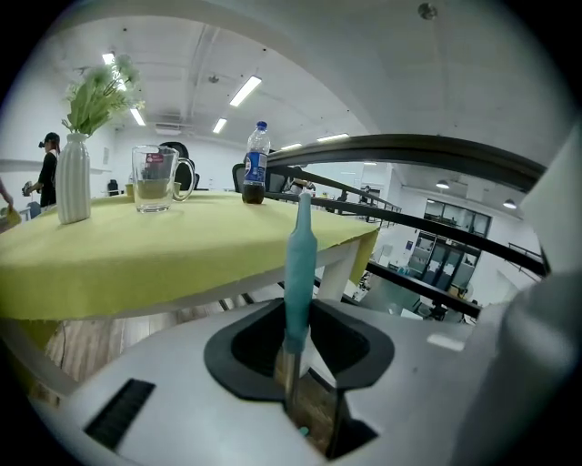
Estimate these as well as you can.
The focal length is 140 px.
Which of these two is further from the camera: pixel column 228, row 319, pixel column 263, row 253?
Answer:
pixel column 263, row 253
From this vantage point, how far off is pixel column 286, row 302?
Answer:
0.092 m
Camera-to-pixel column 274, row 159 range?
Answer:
0.710 m
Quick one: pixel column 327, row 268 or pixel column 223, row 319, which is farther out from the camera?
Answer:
pixel column 327, row 268
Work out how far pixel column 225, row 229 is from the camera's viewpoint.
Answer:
0.128 m
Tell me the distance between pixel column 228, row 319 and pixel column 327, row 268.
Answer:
0.280 m
